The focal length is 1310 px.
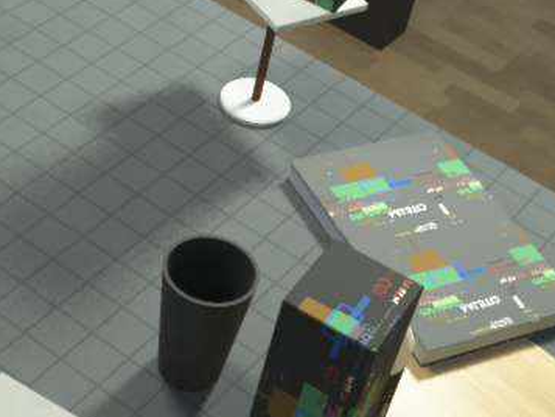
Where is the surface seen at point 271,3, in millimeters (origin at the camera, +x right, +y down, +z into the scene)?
(-5, -175, 1121)

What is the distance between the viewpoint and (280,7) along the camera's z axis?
3.674 ft

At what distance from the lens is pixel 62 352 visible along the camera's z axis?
993mm

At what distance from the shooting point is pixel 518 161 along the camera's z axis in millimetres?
2701

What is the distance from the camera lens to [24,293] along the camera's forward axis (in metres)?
1.028

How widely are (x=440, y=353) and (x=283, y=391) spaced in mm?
274

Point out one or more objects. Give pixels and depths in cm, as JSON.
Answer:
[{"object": "book", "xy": [437, 243], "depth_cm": 113.2}, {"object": "cup", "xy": [199, 324], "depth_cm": 92.5}]

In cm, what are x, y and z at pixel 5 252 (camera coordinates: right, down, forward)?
(-22.1, 3.6, 105.5)

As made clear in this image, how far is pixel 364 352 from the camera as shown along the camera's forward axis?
2.488 feet

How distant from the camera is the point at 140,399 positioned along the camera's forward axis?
97.5 cm

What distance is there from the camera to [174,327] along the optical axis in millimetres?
939

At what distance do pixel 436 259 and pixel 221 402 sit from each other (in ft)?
0.791

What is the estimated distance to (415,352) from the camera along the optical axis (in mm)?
1058
